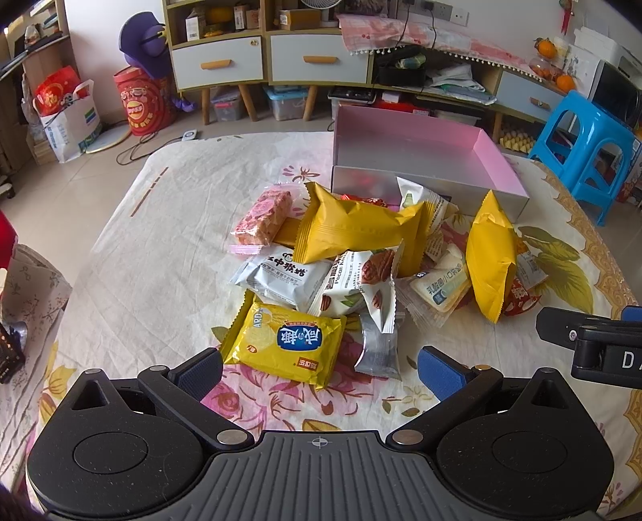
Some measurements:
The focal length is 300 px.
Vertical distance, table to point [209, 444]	157mm
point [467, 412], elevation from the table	149mm
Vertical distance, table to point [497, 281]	59mm
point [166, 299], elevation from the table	0mm
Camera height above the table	227mm
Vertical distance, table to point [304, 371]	15mm
